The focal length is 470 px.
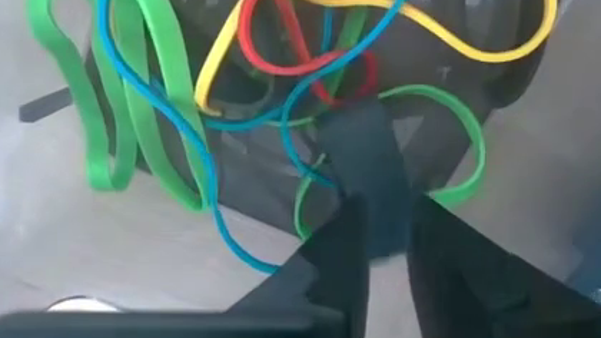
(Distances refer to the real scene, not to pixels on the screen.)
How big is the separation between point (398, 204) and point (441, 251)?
0.140ft

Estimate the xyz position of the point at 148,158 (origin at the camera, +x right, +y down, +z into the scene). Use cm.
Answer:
(-4.5, -0.4, 14.4)

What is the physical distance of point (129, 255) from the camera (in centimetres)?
17.6

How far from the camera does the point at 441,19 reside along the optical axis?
12.6 cm

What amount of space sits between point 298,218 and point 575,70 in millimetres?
98

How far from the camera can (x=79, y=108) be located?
0.14m

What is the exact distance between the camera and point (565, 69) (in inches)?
5.05

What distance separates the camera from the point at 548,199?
0.15m

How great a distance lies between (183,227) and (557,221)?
128 mm

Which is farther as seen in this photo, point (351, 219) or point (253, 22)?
point (253, 22)

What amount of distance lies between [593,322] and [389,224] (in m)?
0.08

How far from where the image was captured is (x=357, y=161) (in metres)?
0.12

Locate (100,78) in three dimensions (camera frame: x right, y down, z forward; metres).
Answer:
(-0.059, -0.027, 0.141)

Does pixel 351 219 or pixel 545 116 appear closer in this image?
pixel 351 219

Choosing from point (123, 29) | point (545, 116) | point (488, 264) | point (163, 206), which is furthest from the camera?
point (163, 206)

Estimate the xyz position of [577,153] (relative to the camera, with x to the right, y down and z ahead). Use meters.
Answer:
(0.088, -0.005, 0.139)

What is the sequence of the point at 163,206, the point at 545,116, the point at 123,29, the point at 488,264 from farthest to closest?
1. the point at 163,206
2. the point at 545,116
3. the point at 123,29
4. the point at 488,264

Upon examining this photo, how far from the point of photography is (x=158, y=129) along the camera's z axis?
0.456ft

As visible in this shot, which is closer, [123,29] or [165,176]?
[123,29]

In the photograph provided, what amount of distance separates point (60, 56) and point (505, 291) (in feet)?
0.40

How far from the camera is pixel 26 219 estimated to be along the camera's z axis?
0.17 metres

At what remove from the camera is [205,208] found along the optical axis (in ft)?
0.50

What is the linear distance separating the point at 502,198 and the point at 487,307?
0.319ft
